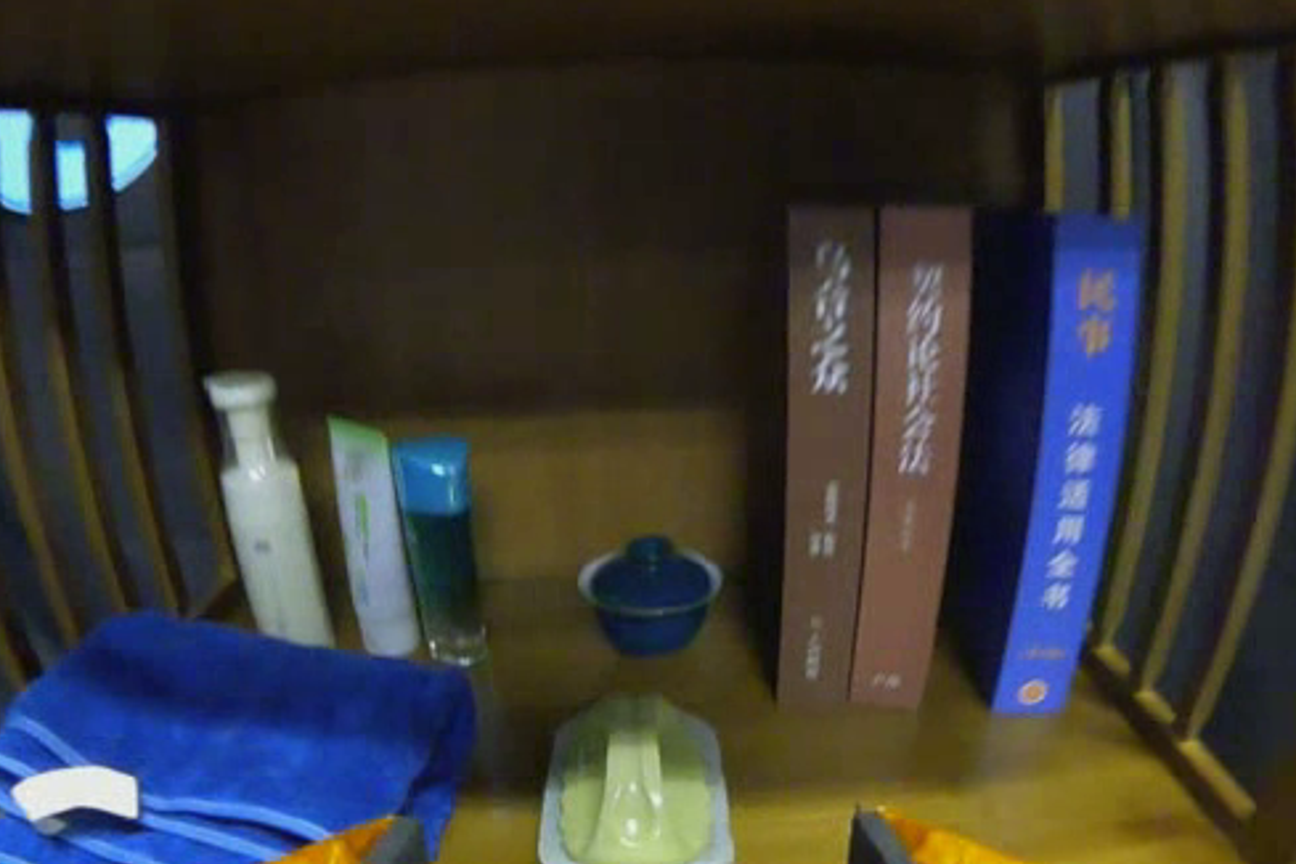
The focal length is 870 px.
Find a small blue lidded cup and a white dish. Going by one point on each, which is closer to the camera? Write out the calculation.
Small blue lidded cup: at (650, 592), depth ~ 44.0 cm
White dish: at (637, 809), depth ~ 28.3 cm
Depths: 28.3 < 44.0
Closer: white dish
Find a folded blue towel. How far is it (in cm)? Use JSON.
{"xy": [223, 751], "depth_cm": 29.1}
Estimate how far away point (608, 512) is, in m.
0.54
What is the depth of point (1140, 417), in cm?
36.5
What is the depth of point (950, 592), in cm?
45.5
